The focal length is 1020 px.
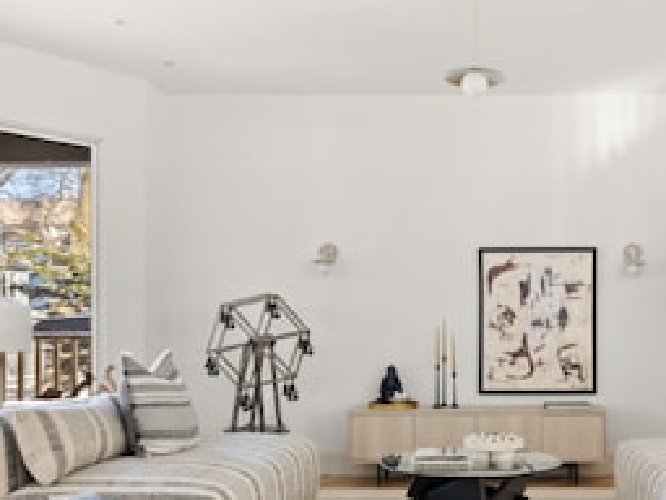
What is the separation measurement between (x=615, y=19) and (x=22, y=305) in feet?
11.5

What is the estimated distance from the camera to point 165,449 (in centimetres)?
510

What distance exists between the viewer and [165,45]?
21.9ft

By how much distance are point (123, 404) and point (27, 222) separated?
214 centimetres

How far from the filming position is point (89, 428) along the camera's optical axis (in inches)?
190

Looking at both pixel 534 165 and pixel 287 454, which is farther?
pixel 534 165

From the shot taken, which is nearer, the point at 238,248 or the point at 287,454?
the point at 287,454

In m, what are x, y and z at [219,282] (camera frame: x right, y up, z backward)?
(-0.81, -0.25, -7.81)

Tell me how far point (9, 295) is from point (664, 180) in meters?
4.55

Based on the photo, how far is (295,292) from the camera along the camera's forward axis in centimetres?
771

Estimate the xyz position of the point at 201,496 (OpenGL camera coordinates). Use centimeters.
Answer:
(-51, -98, -415)

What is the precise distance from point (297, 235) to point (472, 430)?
1.99 metres

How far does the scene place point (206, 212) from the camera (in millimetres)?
7888

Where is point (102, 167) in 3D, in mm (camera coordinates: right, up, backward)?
(-1517, 533, -7355)

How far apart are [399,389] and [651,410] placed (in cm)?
187

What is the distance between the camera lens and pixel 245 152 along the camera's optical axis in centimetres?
791

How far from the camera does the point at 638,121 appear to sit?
7.47 metres

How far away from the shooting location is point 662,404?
7205 mm

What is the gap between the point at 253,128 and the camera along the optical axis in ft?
26.0

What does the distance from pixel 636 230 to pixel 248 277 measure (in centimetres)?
289
